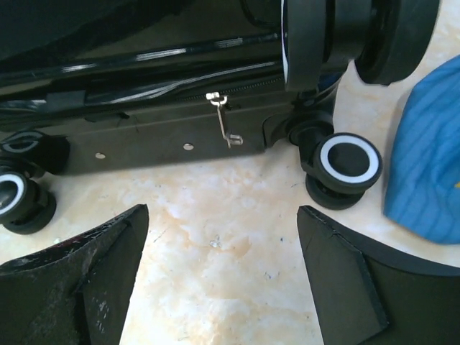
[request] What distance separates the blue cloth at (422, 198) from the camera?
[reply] 228mm
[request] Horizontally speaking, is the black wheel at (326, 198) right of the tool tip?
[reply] Yes
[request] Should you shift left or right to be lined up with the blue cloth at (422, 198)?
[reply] Right
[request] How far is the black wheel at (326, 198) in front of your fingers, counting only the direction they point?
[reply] 62mm
